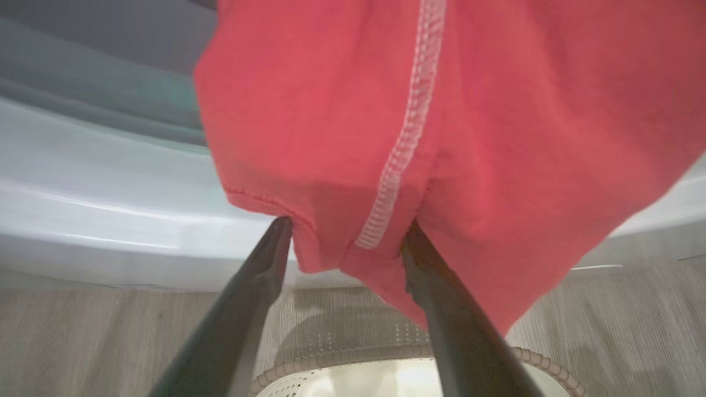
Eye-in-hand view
Input: Range to the spot at pixel (82, 318)? (in m) Reply in plain English.
Output: Around 0.419 metres.
Input: Next: depth of the spot at pixel (101, 302) minus depth of the spot at pixel (598, 310). (in m) Reply in plain English.
Output: It's 0.068 metres farther away.
Input: The spot at pixel (101, 302) from the spot at pixel (525, 341), distance? (in m) Reply in plain English.
Output: I'd say 0.650 metres.
Input: What's the depth to the spot at pixel (354, 335)? (in m) Reply in plain English.
Output: Its depth is about 0.372 metres.
Input: Could you estimate how far the spot at pixel (525, 341) is from the camera? (in m) Reply in plain English.
Output: Depth: 0.351 metres.
Input: So how far away from us is the spot at pixel (595, 302) in this picture? (in m) Reply in plain English.
Output: Maybe 0.366 metres.
Input: Need depth of the spot at pixel (117, 340) from the camera. (in m) Reply in plain English.
Output: The camera is 0.400 metres from the spot at pixel (117, 340).
